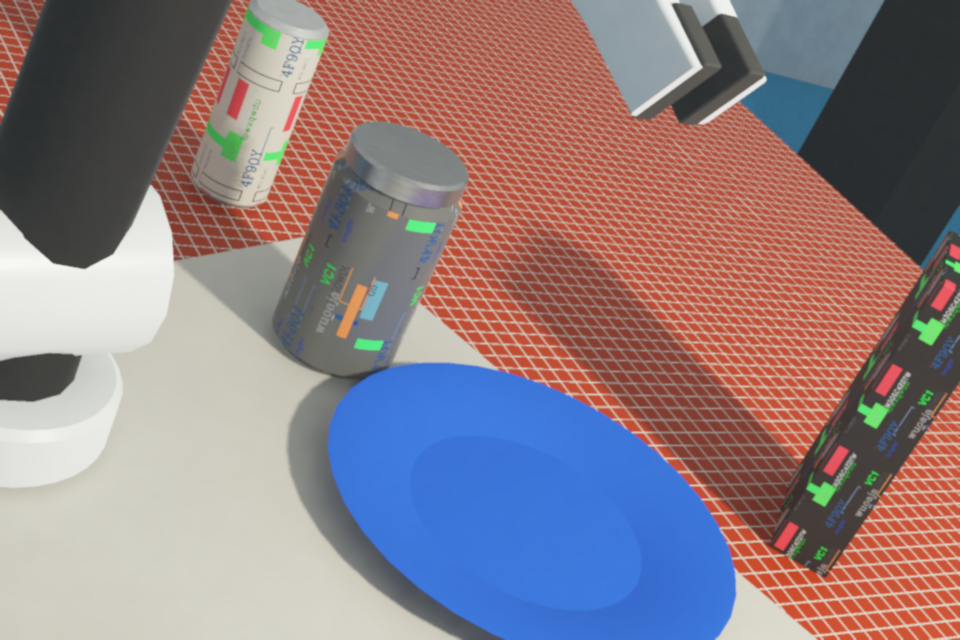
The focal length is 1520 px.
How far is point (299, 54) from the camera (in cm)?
94.8
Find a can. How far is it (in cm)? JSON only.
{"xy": [258, 101], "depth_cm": 96.1}
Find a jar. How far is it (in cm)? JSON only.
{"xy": [370, 250], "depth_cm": 83.3}
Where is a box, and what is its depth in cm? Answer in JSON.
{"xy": [876, 420], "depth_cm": 86.8}
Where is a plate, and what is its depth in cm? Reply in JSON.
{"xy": [528, 508], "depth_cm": 84.3}
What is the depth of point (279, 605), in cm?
70.7
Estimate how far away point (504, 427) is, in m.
0.90
